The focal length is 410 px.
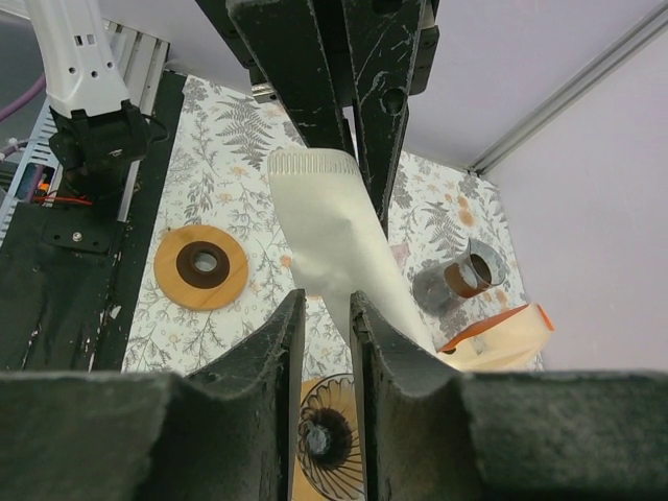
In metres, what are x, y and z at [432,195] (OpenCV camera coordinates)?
(0.205, -0.115, 0.835)

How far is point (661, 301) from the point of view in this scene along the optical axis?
2.027 feet

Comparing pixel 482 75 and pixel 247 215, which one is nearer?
pixel 247 215

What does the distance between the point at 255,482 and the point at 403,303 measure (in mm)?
92

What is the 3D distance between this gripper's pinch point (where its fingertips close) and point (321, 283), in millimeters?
7

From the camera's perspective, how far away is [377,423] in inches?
3.52

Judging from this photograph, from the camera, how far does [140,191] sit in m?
0.556

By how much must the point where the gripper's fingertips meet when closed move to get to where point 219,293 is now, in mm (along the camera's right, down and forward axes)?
(-143, 36, 378)

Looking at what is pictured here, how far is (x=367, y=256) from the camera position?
143 mm

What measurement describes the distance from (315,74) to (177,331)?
1.452 ft

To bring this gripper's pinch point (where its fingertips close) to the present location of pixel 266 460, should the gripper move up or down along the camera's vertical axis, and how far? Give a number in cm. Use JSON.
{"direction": "down", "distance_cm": 2.1}

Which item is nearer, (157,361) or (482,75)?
(157,361)

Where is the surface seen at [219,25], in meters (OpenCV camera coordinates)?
(-0.034, -0.068, 0.122)

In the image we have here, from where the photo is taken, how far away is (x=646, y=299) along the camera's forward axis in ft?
2.086

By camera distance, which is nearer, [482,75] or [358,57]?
[358,57]

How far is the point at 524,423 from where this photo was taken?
0.104 ft

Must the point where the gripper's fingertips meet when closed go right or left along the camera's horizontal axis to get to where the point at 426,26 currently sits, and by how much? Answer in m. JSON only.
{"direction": "right", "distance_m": 0.035}

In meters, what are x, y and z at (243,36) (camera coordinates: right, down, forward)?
(-0.024, -0.057, 0.108)

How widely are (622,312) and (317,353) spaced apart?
0.507 m

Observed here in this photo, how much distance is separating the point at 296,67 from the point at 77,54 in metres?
0.358

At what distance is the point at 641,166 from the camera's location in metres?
0.675

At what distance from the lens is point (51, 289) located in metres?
0.449

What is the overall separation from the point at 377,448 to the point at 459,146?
0.952 meters

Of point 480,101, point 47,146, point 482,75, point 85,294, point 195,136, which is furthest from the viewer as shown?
point 480,101

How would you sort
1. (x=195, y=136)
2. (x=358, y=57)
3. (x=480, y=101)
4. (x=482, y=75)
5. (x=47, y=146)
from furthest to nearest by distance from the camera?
1. (x=480, y=101)
2. (x=482, y=75)
3. (x=195, y=136)
4. (x=47, y=146)
5. (x=358, y=57)

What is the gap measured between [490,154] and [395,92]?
3.032 ft

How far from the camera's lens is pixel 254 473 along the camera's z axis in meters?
0.067
